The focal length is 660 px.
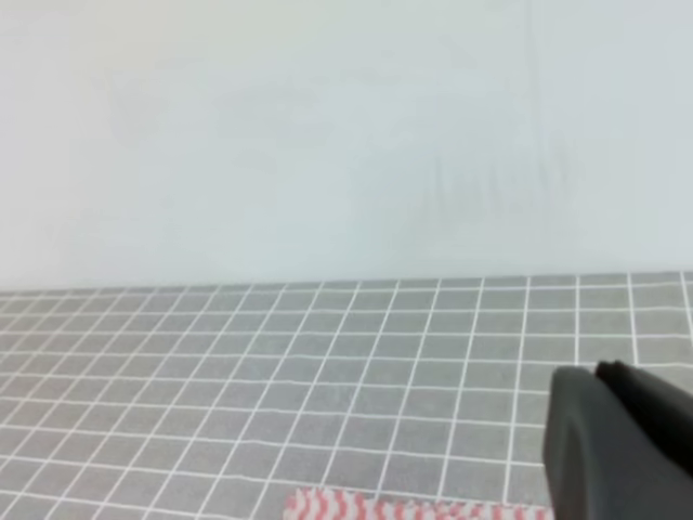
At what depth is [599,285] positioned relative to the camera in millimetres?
673

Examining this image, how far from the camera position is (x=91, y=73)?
72.1cm

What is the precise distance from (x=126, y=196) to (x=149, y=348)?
0.193 m

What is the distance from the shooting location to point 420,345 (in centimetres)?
65.2

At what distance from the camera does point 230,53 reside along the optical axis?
66.6 centimetres

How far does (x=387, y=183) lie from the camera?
70.4cm

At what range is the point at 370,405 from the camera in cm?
59.3

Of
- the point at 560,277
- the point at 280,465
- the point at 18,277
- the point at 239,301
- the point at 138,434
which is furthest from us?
the point at 18,277

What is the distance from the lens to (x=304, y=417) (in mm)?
597

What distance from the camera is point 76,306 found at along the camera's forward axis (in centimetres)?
87.3

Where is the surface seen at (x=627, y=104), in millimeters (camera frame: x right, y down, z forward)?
(263, -157, 597)

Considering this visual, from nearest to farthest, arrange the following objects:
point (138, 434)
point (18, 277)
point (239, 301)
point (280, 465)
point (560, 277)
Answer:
1. point (280, 465)
2. point (138, 434)
3. point (560, 277)
4. point (239, 301)
5. point (18, 277)

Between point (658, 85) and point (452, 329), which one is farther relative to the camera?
point (452, 329)

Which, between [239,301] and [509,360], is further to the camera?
[239,301]

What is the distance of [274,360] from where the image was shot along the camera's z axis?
2.236ft

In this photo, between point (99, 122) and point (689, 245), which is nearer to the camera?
point (689, 245)

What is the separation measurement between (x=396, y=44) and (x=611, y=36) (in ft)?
0.611

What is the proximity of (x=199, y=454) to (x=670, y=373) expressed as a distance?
1.335ft

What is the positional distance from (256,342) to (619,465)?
0.648 m

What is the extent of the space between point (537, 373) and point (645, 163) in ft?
0.737

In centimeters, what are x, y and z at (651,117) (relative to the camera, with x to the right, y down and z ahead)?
(28.5, -14.6, 59.8)

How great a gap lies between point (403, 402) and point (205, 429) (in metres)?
0.185

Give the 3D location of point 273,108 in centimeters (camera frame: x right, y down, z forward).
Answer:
(-6.4, -17.8, 69.0)
